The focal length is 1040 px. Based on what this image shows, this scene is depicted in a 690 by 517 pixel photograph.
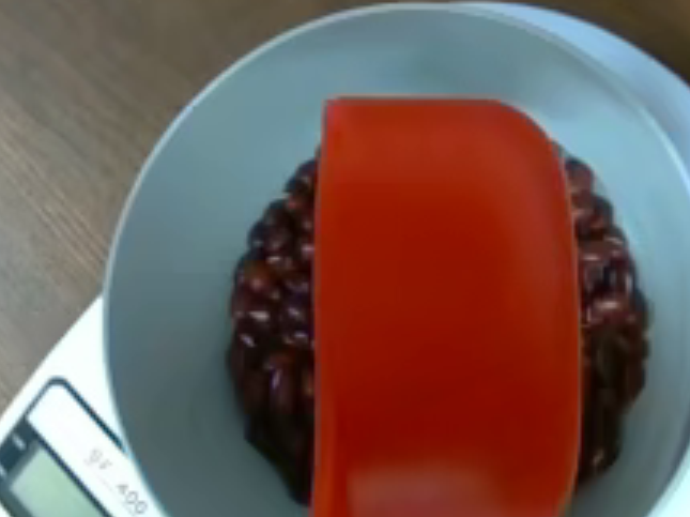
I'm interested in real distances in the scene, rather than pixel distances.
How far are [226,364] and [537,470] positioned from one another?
135 millimetres

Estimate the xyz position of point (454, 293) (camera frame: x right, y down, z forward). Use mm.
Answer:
(12, 4, 117)

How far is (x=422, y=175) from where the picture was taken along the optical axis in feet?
0.400

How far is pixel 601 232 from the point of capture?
220mm

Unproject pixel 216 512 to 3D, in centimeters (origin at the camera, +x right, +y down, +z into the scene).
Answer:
(-2.7, 5.2, 21.5)

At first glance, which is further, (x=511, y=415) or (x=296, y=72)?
(x=296, y=72)

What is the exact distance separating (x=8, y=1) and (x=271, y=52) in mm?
161

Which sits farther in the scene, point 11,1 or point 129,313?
point 11,1

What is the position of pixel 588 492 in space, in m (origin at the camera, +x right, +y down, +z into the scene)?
(0.049, 0.047, 0.210)

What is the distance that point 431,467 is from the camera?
11.6 cm

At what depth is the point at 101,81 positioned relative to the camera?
1.047ft

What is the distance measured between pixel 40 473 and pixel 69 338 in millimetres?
39

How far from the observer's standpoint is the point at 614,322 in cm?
21.6

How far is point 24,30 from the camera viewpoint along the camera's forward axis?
330 mm

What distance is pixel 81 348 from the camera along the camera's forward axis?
28.5 cm

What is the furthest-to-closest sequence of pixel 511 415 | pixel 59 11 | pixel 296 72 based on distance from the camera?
1. pixel 59 11
2. pixel 296 72
3. pixel 511 415

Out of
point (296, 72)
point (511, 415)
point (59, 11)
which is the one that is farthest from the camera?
point (59, 11)

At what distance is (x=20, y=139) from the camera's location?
32.5 centimetres

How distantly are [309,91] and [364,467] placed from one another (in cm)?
12.3

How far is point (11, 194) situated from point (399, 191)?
0.759ft

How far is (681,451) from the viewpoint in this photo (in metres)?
0.180

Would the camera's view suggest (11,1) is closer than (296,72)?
No
